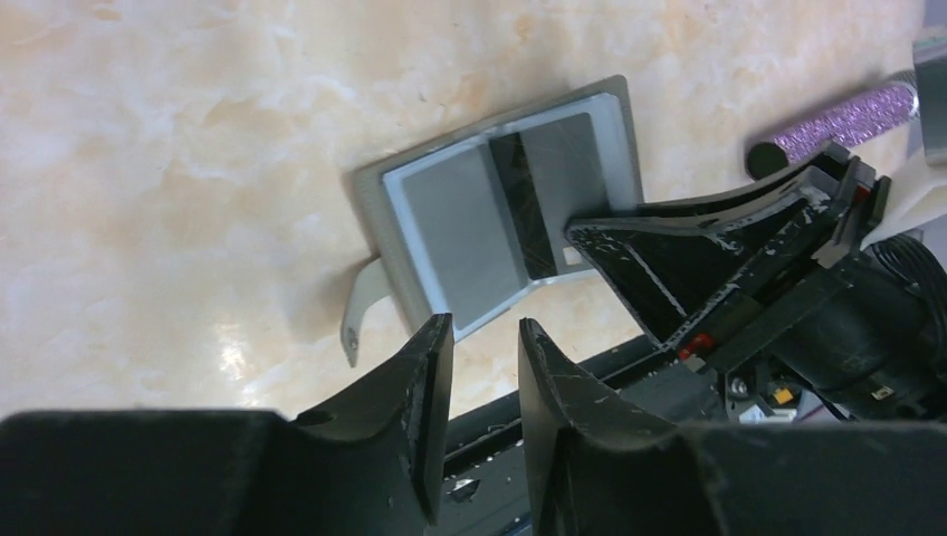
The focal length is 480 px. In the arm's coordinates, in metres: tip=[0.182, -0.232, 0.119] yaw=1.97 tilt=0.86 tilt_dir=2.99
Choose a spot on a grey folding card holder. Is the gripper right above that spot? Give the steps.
Grey folding card holder: at (471, 200)
Going straight down, the gripper lands at: (368, 276)
Error right in the picture ≈ 0.051 m
Error up in the picture ≈ 0.037 m
Picture right, in the arm's axes = (cos(yaw), sin(yaw)) = (cos(1.97), sin(1.97)) = (-0.389, 0.921)
Picture up, in the arm's axes = (-sin(yaw), cos(yaw)) = (-0.921, -0.389)
Move = error right · picture right + error up · picture up = 0.051 · (-0.389, 0.921) + 0.037 · (-0.921, -0.389) = (-0.054, 0.033) m
Goal = tip + move = (0.182, -0.232) + (-0.054, 0.033) = (0.128, -0.199) m
Distance to move = √((-0.054)² + 0.033²) = 0.063 m
Lined up (within 0.02 m)? 0.063 ≥ 0.02, so no
